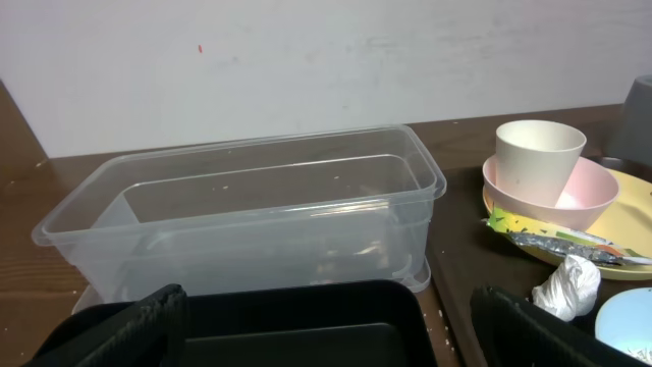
How far is the light blue bowl seen at column 623, row 321 displaced sideways from the gripper fingers?
Roughly 20.0 centimetres to the right for the light blue bowl seen at column 623, row 321.
image from the wrist: is it up or down to get on the light blue bowl seen at column 623, row 321
Camera frame says down.
With respect to the gripper, is the pink bowl seen at column 592, row 190 located on the left or on the right?
Easy: right.
Is the yellow plate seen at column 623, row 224 left or right of the gripper, and by how much?
It's 29.5 centimetres to the right.
